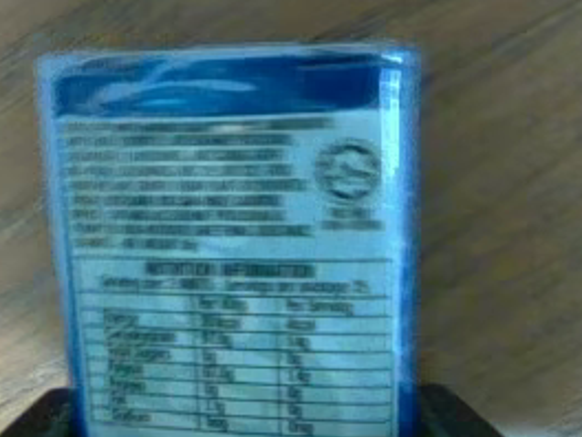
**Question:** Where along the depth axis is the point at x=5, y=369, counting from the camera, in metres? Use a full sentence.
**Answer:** The point at x=5, y=369 appears at a camera distance of 0.106 m.

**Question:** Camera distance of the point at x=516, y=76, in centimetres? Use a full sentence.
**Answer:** The point at x=516, y=76 is at a depth of 8.7 cm.

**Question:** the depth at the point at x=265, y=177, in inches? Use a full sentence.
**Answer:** The depth of the point at x=265, y=177 is 2.9 in.

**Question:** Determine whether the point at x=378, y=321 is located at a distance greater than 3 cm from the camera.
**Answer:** Yes.

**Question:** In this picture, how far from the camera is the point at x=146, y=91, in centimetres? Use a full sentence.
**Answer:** The estimated depth of the point at x=146, y=91 from the camera is 7.4 cm.

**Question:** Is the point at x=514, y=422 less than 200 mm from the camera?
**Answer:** Yes.

